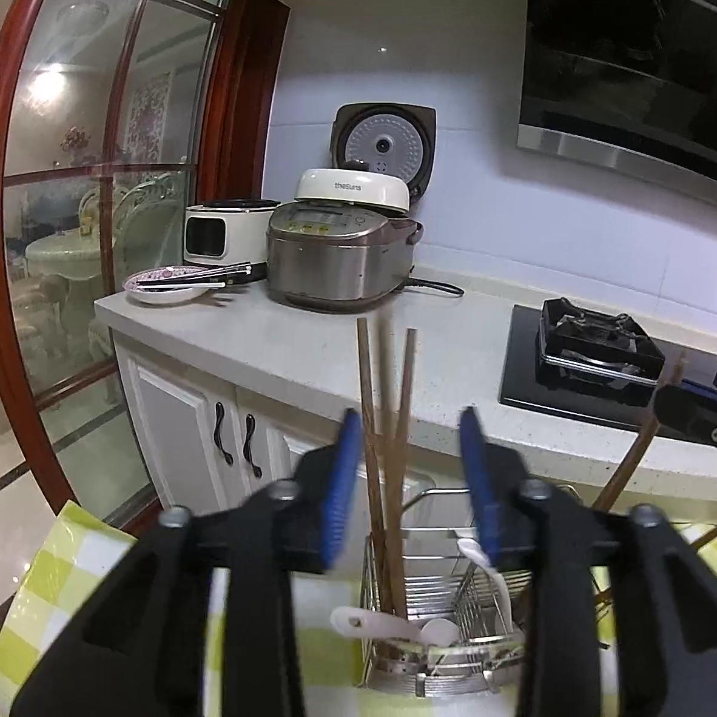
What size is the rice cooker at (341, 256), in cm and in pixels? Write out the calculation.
Actual span ≈ 24.7 cm
Opposite edges: (334, 310), (353, 170)
Span in pixels = sqrt((353 - 334)^2 + (310 - 170)^2) = 141 px
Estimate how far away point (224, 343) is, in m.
0.496
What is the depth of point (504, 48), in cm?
72.0
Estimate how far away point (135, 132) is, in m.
0.652
